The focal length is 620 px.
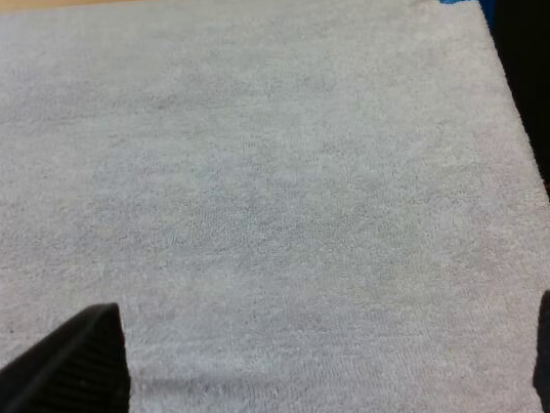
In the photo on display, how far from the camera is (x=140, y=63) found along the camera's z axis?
0.594 m

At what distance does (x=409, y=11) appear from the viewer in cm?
61.3

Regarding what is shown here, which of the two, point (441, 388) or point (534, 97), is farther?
point (534, 97)

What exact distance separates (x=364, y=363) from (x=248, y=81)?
29.6 centimetres

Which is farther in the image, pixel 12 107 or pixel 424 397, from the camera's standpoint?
pixel 12 107

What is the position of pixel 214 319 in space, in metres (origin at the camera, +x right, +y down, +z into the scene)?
(-0.037, 0.069, 0.384)

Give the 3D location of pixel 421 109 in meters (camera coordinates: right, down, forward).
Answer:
(0.119, -0.079, 0.505)

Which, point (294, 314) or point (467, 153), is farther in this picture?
point (467, 153)

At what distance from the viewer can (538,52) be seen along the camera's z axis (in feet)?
3.330

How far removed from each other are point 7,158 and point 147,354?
23.7 centimetres

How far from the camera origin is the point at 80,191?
47.8 cm

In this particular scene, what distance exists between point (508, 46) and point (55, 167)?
31.03 inches

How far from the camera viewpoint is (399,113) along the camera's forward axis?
505 mm

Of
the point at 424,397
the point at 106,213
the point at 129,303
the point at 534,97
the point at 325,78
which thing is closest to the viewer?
the point at 424,397

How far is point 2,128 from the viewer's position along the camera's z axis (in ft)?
1.780

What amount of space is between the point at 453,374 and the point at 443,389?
11 millimetres

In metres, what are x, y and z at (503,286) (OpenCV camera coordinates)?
(0.139, 0.049, 0.377)

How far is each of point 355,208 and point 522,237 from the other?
111 mm

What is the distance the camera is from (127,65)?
59.3 centimetres

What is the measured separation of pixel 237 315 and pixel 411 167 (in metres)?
0.173

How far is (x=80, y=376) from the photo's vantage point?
9.2cm

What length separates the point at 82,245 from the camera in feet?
1.439

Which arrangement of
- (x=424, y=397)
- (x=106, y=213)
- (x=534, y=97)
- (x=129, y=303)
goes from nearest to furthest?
1. (x=424, y=397)
2. (x=129, y=303)
3. (x=106, y=213)
4. (x=534, y=97)
